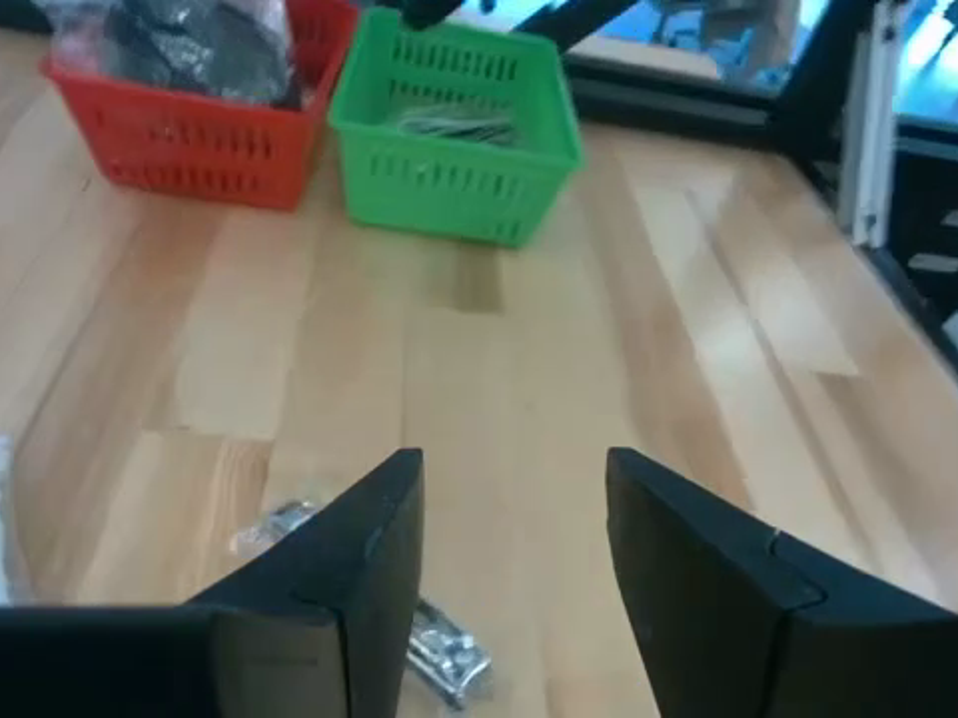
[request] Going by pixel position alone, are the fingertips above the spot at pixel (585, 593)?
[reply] Yes.
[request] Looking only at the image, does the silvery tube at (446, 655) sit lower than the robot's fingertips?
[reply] Yes.
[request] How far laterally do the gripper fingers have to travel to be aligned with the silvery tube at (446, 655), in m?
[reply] 0.016 m left.
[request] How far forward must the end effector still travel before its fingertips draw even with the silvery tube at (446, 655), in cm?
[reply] 4.6 cm.
